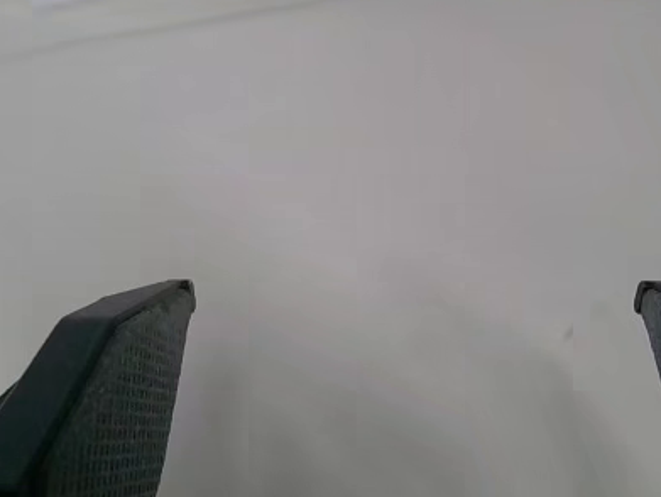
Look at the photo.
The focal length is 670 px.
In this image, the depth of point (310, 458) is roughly 5 in.
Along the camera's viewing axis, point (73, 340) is 3 in out.
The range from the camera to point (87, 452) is 3 in.
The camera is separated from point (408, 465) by 5 in.
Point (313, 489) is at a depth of 5 in.
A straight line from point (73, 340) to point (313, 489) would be 3 in long.
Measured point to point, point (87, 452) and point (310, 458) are 3 in apart.
